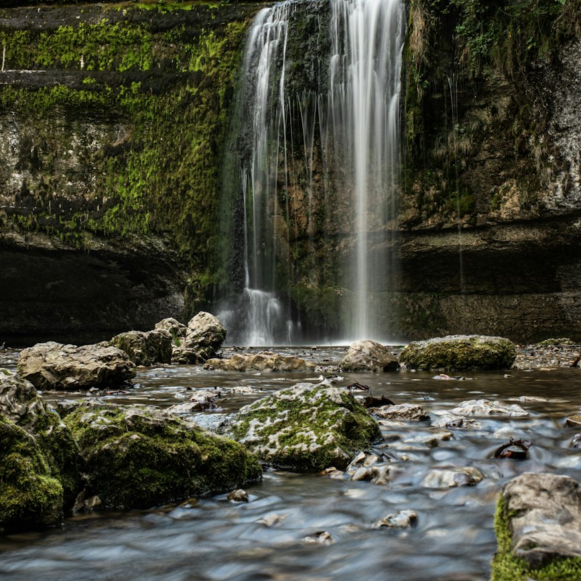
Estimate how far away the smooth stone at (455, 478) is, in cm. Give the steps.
Edges: (422, 479), (483, 476)
True size ≈ 29.4 cm
Apparent size = √((483 - 422)² + (479 - 476)²) = 61 px
Focal length ≈ 640 px
Depth = focal length × true size / apparent size = 640 × 29.4 / 61 = 308.5 cm
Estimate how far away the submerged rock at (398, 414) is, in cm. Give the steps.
Edges: (373, 410), (428, 414)
True size ≈ 39.0 cm
Apparent size = √((428 - 373)² + (414 - 410)²) = 55 px
Depth = focal length × true size / apparent size = 640 × 39.0 / 55 = 453.8 cm
